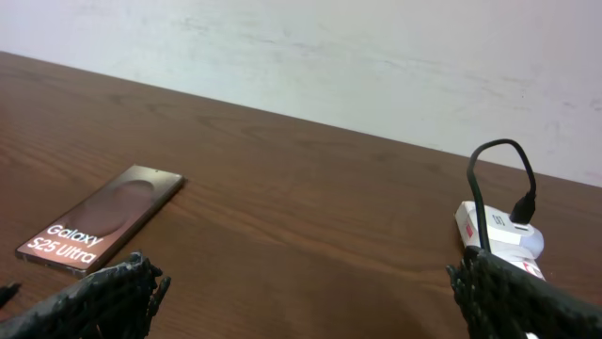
**Question:** Judge whether point (379, 119) lies more than 10 in away from the camera.
**Answer:** Yes.

**Question:** In this picture, how far from the camera is point (153, 103)?
**Answer:** Around 23.4 in.

**Question:** distance camera point (197, 309)
**Answer:** Around 9.8 in.

**Question:** How much distance separates the camera from point (374, 253)?
**Answer:** Around 12.8 in.

**Question:** As seen in the photo, which lies farther from the camera: point (597, 191) or point (257, 231)?
**Answer:** Point (597, 191).

